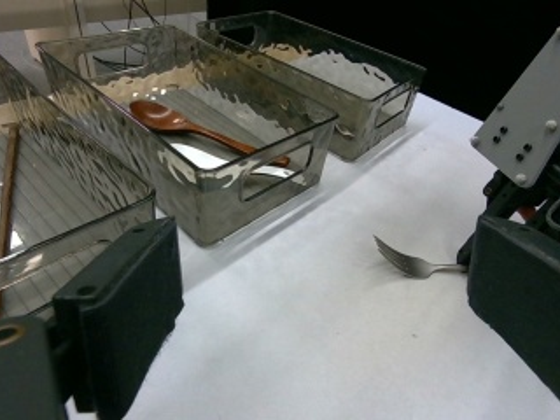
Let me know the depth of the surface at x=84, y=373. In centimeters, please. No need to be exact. roughly 7 cm
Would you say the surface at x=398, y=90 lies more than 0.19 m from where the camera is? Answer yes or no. yes
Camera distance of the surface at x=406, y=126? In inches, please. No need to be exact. roughly 20 in
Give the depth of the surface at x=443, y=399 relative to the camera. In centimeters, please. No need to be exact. roughly 23 cm
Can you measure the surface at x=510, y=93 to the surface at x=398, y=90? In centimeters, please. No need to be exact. roughly 19 cm
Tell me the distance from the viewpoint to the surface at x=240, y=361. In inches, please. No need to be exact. roughly 9 in
